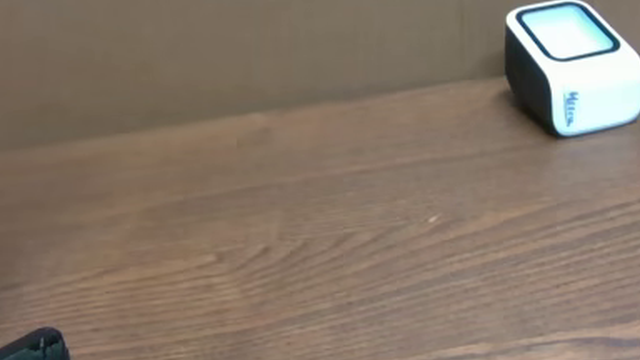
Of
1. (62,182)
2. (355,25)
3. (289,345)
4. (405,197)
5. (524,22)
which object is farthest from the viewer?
(355,25)

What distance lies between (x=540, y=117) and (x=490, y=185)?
110 mm

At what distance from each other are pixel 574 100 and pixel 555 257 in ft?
0.575

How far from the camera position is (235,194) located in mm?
482

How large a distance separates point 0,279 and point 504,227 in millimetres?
382

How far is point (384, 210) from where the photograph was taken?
42.4 cm

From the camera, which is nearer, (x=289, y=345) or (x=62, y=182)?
(x=289, y=345)

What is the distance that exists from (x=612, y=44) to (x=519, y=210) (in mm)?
199

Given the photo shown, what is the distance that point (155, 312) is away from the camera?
0.368m

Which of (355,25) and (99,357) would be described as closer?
(99,357)

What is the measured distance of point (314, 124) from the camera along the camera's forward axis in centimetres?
58.1

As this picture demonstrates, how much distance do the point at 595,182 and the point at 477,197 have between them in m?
0.093

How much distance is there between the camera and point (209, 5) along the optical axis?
0.591 metres

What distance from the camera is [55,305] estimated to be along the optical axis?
390 mm

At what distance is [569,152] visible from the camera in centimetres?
45.6

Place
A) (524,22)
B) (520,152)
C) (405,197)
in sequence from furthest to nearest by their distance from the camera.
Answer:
(524,22) → (520,152) → (405,197)

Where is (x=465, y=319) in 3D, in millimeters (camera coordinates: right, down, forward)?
(87, 82, 318)

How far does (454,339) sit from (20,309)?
0.301 metres

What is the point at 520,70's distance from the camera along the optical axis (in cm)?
50.9

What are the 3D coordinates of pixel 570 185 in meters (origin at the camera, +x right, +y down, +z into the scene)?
(0.196, 0.004, 0.413)

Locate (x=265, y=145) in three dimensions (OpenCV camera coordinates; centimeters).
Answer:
(-5.4, -3.5, 55.5)

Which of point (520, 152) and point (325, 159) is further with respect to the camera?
point (325, 159)

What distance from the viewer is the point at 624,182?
0.406 m
